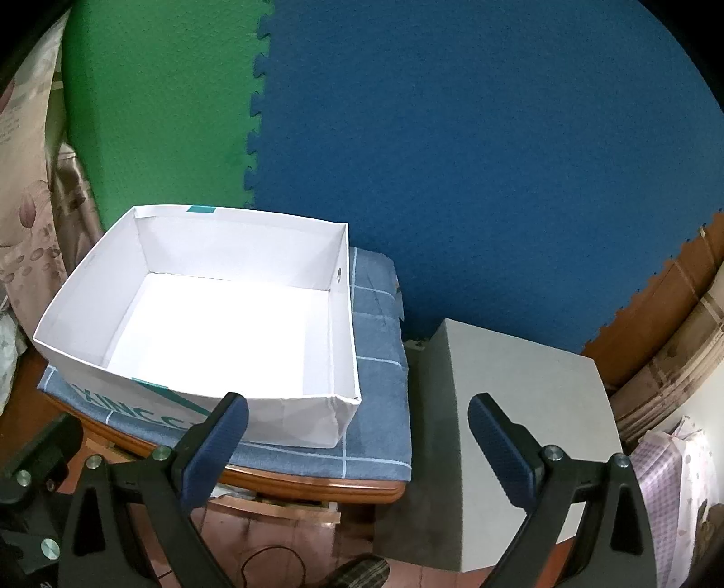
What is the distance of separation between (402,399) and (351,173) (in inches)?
14.24

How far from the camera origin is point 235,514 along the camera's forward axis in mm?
498

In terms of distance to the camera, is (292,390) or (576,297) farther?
(576,297)

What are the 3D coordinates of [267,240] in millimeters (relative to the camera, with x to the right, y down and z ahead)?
(-111, -88, 324)

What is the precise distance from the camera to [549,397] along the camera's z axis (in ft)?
1.32

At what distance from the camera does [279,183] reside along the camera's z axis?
45.5 centimetres

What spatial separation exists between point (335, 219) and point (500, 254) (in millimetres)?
330

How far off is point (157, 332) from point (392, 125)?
44.4 centimetres

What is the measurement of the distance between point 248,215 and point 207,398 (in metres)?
0.23

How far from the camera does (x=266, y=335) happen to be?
1.041 ft

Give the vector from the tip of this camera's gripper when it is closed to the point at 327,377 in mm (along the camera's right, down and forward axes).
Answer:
(-33, 36, 171)

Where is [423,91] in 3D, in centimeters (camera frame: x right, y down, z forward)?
(10.0, -33.2, 31.0)

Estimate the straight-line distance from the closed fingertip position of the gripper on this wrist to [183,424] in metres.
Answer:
0.18

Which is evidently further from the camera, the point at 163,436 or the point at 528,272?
the point at 528,272

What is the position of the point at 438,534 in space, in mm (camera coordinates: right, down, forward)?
(109, 299, 272)

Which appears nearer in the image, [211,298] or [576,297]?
[211,298]

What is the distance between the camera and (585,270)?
1.553 ft

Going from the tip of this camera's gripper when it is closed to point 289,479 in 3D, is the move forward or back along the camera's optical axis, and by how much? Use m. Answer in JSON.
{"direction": "forward", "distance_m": 0.090}

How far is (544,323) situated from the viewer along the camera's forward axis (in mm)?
595

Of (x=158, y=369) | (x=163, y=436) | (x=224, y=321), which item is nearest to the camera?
(x=163, y=436)

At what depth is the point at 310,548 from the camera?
48.6cm

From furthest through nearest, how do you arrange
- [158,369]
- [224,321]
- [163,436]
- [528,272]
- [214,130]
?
[528,272]
[214,130]
[224,321]
[158,369]
[163,436]

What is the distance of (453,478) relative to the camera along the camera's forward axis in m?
0.30

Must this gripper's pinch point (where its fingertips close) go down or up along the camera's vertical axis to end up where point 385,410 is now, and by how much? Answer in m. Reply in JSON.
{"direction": "down", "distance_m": 0.072}

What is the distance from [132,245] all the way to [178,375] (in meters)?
0.19

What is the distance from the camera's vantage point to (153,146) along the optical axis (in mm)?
389

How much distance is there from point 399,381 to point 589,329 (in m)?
0.67
